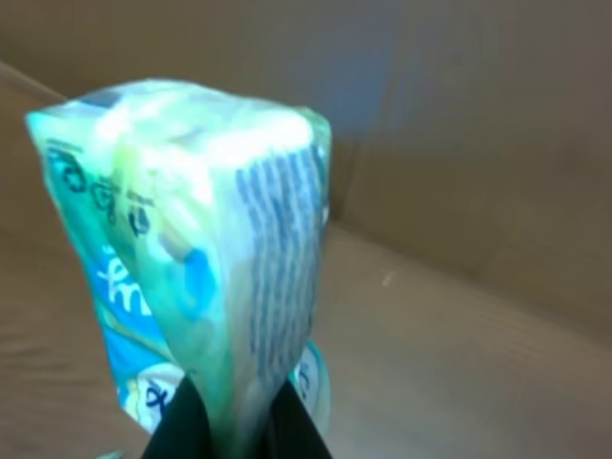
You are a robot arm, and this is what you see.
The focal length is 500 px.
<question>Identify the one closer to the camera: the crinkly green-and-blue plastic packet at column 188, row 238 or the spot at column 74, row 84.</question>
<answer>the crinkly green-and-blue plastic packet at column 188, row 238</answer>
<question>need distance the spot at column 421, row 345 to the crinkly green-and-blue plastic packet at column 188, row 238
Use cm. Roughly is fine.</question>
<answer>43 centimeters</answer>
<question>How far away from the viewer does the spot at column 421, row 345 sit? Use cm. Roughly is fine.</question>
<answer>47 centimeters</answer>
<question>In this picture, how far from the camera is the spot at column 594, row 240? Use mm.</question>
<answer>418 millimeters</answer>
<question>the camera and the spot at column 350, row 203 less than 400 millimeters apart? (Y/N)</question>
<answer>N</answer>
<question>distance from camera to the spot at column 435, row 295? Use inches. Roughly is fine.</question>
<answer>20 inches</answer>
